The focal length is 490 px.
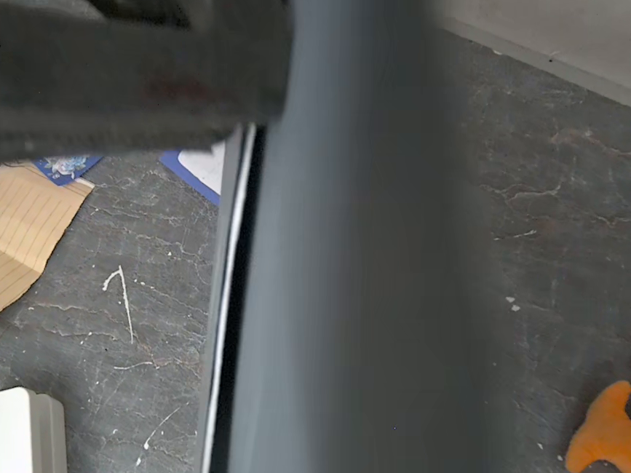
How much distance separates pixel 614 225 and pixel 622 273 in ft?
0.13

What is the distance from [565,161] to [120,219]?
0.39 meters

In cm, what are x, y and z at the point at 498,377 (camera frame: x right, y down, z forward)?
(13.2, 9.9, 38.2)

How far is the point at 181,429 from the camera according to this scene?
1.164 ft

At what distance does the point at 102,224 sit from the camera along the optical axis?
1.411 feet

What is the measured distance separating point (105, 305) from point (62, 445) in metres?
0.11

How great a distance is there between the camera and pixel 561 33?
513 millimetres

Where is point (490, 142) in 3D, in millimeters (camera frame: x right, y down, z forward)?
(147, -74, 474)

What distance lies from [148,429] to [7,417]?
0.333 feet

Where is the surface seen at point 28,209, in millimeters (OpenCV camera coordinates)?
(-274, -24, 431)

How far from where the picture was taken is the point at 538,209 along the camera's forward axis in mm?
445

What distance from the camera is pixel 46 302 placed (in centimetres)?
39.5

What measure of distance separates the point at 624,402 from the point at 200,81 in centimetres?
38.7

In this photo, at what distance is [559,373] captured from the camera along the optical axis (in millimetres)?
386

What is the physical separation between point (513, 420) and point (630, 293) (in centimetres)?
13.3

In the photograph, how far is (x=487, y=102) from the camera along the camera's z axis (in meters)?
0.49

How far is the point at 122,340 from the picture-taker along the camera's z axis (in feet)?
1.26

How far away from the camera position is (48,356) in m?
0.38
